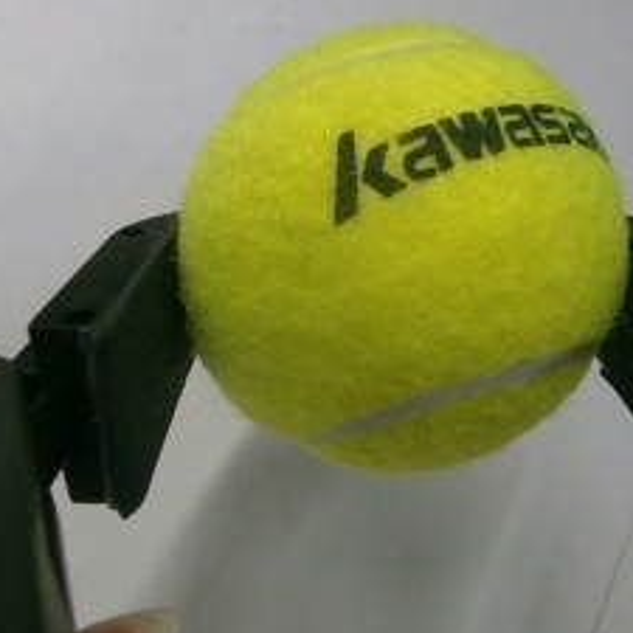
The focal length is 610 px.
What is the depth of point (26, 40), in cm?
21.4
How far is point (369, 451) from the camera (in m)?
0.09
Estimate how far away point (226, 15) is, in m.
0.24
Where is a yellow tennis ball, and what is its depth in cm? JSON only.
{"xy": [398, 237], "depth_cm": 7.2}
